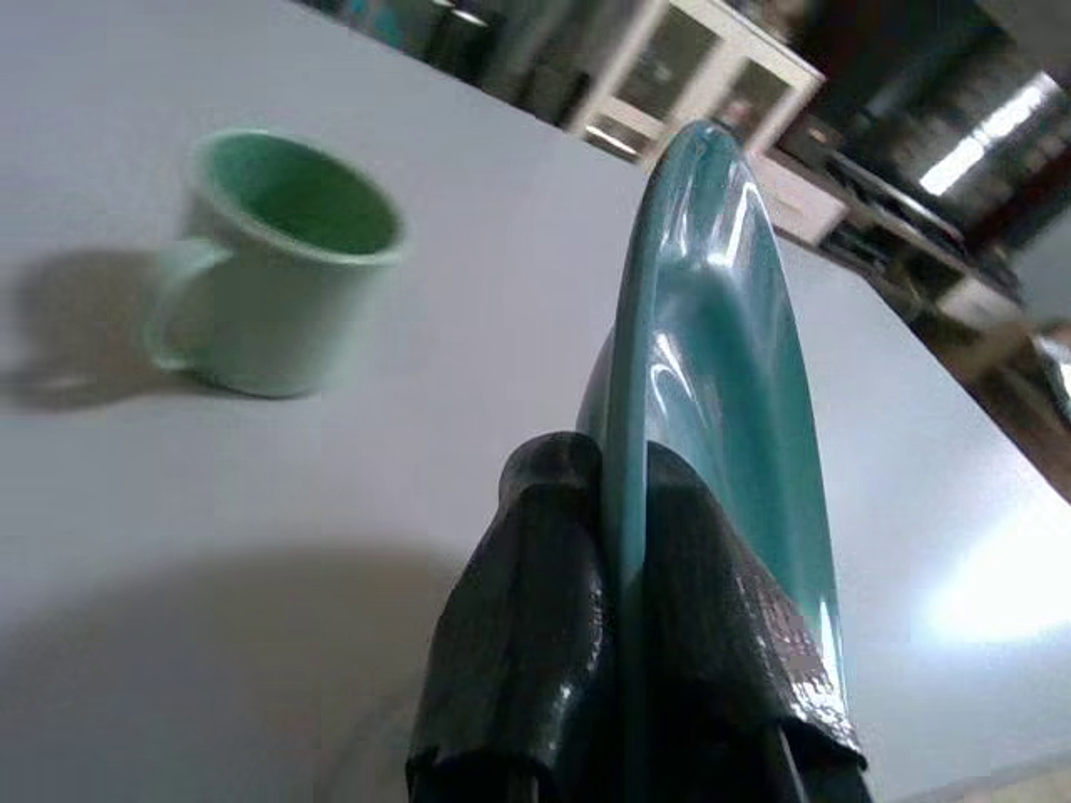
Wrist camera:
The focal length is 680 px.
Input: Whats the length of the light green mug located at (283, 265)
Output: Somewhere around 0.108 m.
Input: Find the real distance, not the image one, between the light green mug located at (283, 265) and the teal plate located at (712, 333).
Output: It's about 0.147 m.
Input: For this image, determine the depth of the teal plate located at (712, 333).
Output: 0.200 m.
